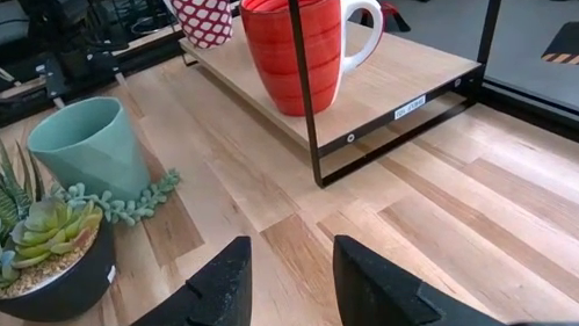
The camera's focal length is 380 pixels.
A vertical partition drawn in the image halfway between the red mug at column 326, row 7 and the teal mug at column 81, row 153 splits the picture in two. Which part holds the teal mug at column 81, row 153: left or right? left
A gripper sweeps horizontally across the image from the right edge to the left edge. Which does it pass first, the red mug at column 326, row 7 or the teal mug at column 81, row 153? the red mug
